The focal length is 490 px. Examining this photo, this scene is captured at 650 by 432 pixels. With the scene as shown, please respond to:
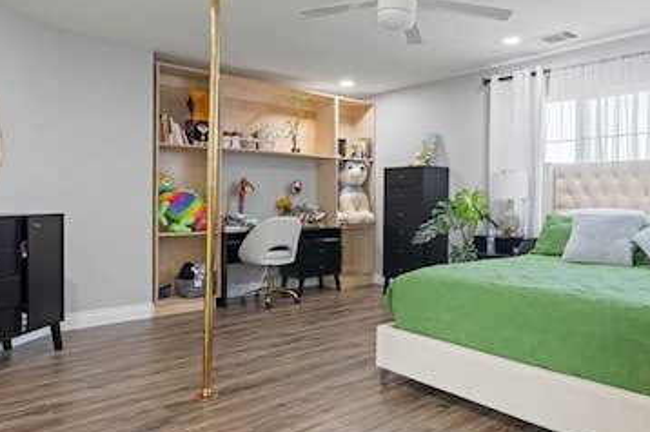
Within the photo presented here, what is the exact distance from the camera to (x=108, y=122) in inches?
187

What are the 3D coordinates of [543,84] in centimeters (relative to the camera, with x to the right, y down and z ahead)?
(211, -127, 434)

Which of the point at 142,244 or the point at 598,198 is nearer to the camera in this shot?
the point at 598,198

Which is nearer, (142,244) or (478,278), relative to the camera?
(478,278)

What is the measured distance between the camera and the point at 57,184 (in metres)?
4.56

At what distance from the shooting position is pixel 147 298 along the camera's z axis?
494cm

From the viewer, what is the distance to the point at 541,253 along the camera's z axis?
11.9 ft

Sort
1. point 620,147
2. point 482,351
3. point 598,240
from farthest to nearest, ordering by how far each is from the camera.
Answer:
point 620,147, point 598,240, point 482,351

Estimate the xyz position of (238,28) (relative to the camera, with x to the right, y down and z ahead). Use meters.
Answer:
(-0.66, -1.55, 4.19)

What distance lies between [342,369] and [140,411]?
44.5 inches

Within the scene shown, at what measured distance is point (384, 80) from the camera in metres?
5.67

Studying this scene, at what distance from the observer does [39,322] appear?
380cm

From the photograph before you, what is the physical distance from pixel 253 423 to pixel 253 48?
3.41 m

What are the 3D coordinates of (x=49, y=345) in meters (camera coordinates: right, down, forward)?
(-1.96, 0.95, 4.12)

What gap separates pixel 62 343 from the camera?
4092mm

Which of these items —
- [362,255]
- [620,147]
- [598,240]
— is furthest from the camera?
[362,255]

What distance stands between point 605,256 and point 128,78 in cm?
432

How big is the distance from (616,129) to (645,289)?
90.0 inches

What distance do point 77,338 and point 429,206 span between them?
3.36m

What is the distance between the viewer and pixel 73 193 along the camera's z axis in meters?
4.61

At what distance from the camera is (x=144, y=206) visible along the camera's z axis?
194 inches

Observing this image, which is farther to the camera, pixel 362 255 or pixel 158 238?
pixel 362 255

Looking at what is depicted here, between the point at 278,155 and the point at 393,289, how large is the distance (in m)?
3.36
